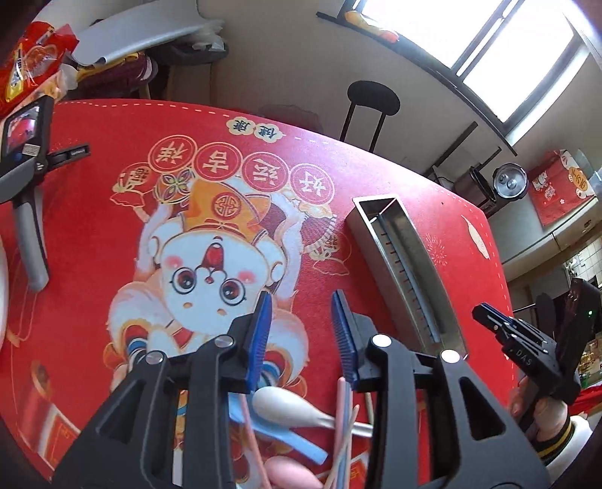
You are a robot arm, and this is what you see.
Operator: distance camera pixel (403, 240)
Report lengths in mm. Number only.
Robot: 344
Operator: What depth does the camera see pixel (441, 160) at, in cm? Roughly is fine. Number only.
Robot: 126
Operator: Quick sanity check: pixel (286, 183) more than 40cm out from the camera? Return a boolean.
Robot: False
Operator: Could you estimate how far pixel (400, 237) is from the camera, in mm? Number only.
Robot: 347
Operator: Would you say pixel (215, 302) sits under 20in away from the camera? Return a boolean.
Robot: True
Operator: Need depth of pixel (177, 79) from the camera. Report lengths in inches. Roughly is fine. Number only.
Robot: 30
